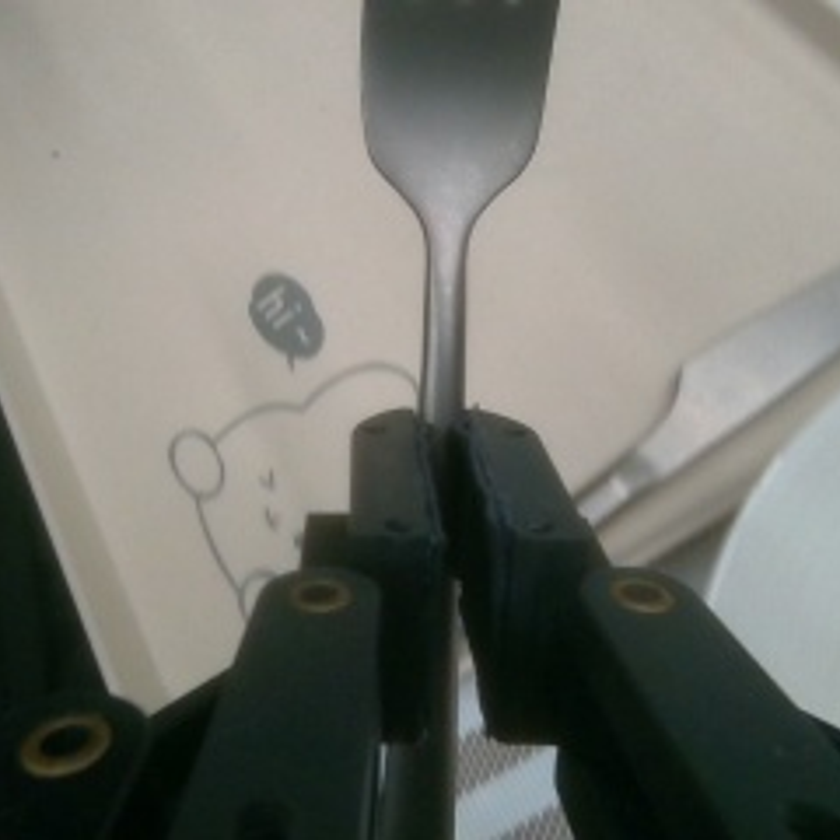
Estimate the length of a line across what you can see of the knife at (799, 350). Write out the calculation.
Actual span ≈ 2.0 cm
Endpoints: (771, 310), (816, 373)
Span in the image = √((816 - 771)² + (373 - 310)²) = 77 px
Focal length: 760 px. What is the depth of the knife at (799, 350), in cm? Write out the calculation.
Distance = focal length × actual span / span in the image = 760 × 2.0 / 77 = 19.7 cm
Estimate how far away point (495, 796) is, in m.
0.177
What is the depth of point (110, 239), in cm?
25.4
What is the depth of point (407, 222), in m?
0.235
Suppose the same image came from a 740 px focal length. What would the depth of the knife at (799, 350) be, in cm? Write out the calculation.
Distance = focal length × actual span / span in the image = 740 × 2.0 / 77 = 19.2 cm
